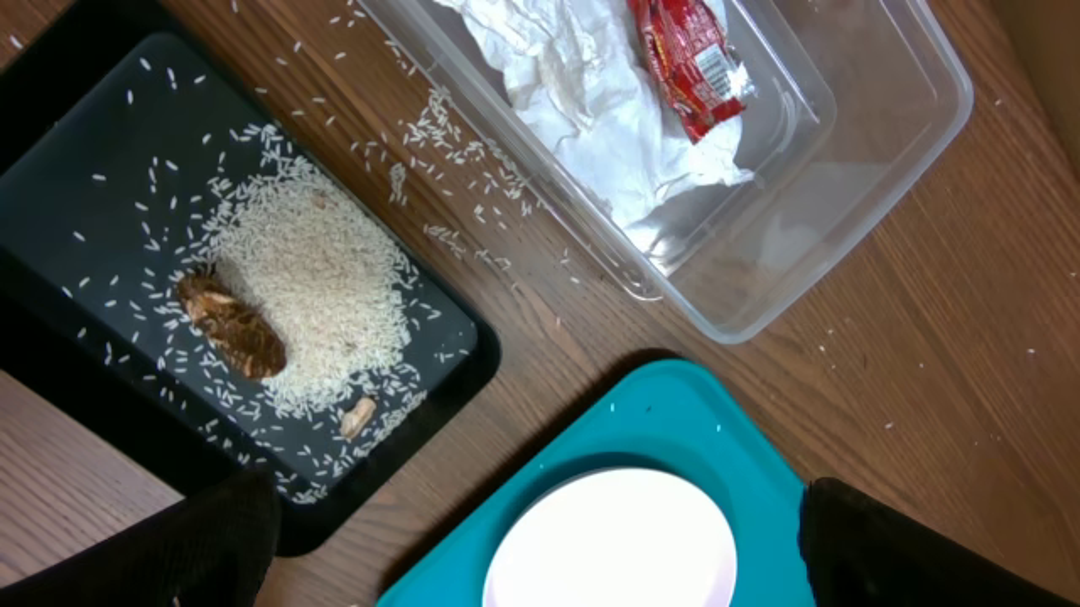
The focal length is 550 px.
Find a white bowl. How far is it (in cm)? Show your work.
Location: (620, 542)
Opposite edges: (507, 537), (733, 537)
Apparent size = 733 - 507 = 226 px
Real size ~ 16.6 cm
Depth = focal length * real size / apparent size = 550 * 16.6 / 226 = 40.4 cm
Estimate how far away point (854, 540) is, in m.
0.08
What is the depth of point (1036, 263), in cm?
43.0
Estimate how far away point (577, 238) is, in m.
0.35
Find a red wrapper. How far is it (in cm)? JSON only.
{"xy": [696, 66], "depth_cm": 31.4}
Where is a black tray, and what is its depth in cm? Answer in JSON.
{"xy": [85, 135], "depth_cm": 28.1}
